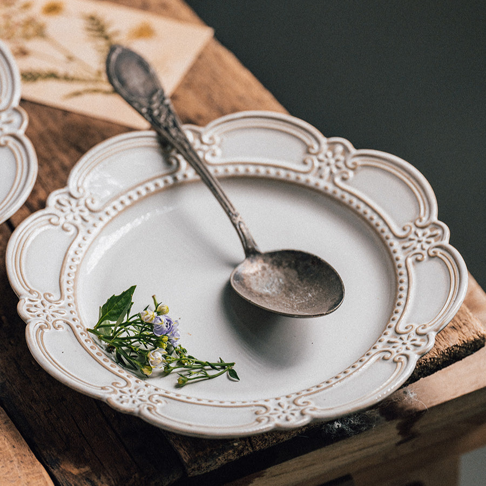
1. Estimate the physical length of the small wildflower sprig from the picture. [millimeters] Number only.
67
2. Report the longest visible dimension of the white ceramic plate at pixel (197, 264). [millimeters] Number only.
217
